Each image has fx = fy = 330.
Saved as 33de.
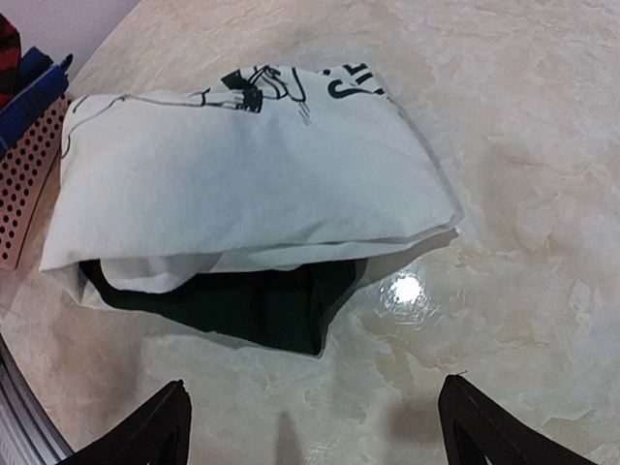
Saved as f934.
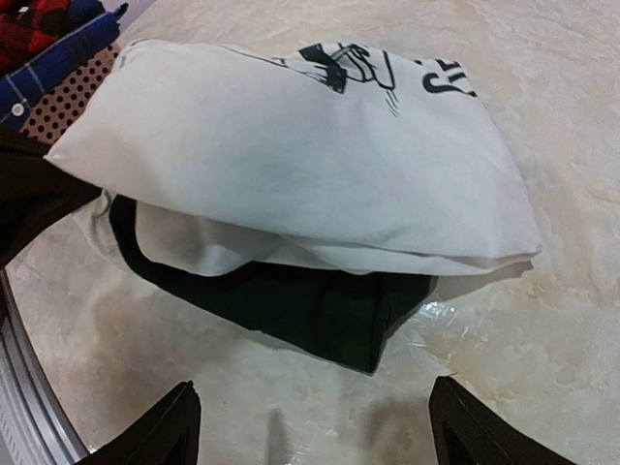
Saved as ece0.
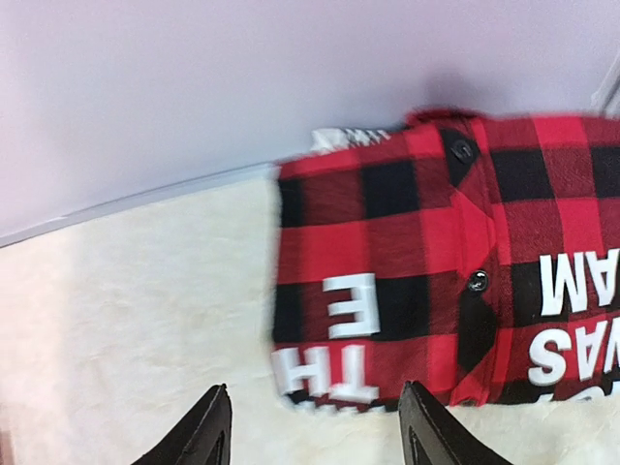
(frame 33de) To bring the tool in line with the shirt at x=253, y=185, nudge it left.
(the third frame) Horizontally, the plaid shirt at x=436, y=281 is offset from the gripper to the right.
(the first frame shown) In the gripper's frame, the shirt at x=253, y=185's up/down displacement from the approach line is four centimetres up.
